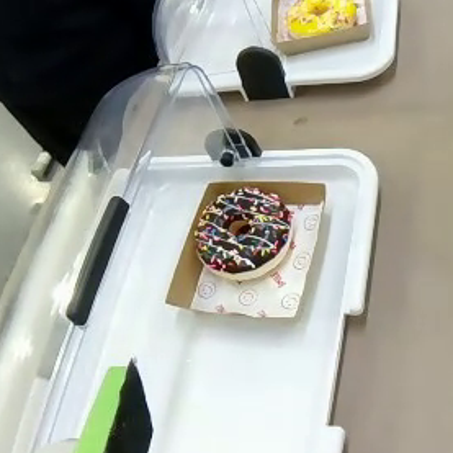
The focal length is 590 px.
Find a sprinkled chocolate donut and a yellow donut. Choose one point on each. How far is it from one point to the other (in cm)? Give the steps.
Sprinkled chocolate donut: pixel (242, 233), depth ≈ 57.5 cm
Yellow donut: pixel (321, 12), depth ≈ 74.9 cm
Offset across the image ≈ 28.5 cm
Depth offset = 74.9 - 57.5 = 17.4 cm
Straight-line distance = sqrt(offset across the image^2 + depth offset^2) = sqrt(28.5^2 + 17.4^2) = 33.4 cm
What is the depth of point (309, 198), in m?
0.577
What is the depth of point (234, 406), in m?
0.481
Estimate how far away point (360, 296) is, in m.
0.495
